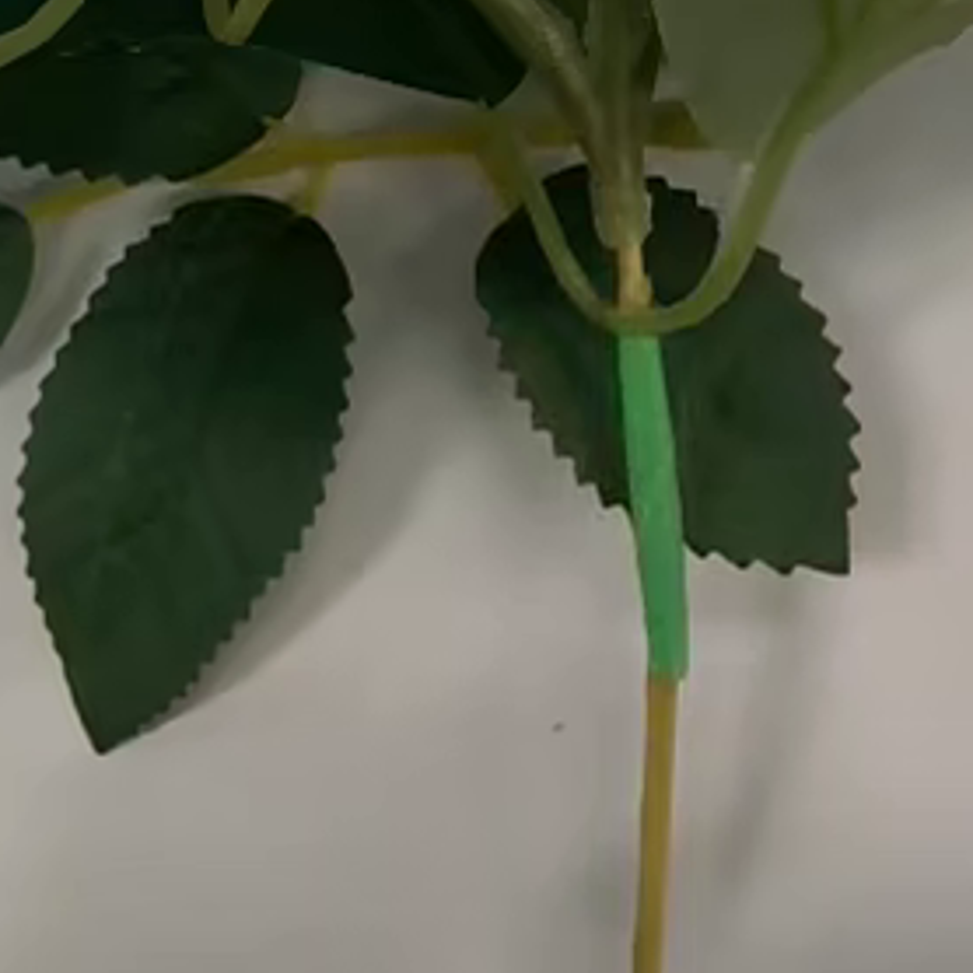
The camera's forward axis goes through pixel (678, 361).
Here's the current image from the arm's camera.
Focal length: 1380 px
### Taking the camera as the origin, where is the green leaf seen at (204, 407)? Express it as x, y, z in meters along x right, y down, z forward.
(-0.047, 0.005, 0.137)

